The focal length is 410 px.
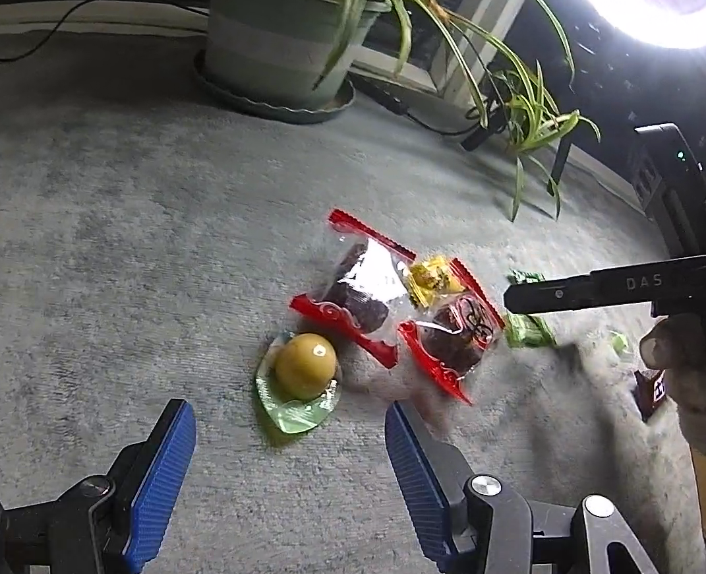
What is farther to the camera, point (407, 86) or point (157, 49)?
point (407, 86)

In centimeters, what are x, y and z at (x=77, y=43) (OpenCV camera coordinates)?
(-27.9, -26.7, 30.0)

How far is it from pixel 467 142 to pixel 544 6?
0.18 m

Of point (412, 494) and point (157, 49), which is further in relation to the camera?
point (157, 49)

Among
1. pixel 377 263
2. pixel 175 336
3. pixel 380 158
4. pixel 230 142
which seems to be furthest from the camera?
pixel 380 158

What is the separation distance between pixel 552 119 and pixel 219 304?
0.34 meters

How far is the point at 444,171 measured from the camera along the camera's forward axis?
0.36 metres

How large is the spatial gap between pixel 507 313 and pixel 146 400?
0.23m

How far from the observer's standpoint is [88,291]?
6.42 inches

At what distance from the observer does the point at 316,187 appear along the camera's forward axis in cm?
27.2

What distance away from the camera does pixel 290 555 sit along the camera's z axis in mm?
132

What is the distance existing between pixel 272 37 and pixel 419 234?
7.03 inches

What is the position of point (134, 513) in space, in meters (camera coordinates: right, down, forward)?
(-0.041, 0.044, 0.061)

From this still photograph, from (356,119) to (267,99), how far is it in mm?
95

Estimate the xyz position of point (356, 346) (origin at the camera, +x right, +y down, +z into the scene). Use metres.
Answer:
(0.002, 0.030, 0.205)

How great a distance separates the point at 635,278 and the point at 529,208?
0.772ft

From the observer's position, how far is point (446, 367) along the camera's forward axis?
20.0 cm

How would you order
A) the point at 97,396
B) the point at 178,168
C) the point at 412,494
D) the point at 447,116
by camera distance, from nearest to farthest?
the point at 412,494 → the point at 97,396 → the point at 178,168 → the point at 447,116

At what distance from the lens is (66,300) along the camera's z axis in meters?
0.16

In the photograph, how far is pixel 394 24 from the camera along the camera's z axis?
43.6 cm

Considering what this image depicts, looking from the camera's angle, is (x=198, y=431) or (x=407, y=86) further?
(x=407, y=86)

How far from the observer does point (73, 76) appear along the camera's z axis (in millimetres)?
262

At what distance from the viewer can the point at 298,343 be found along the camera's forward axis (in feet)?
0.57
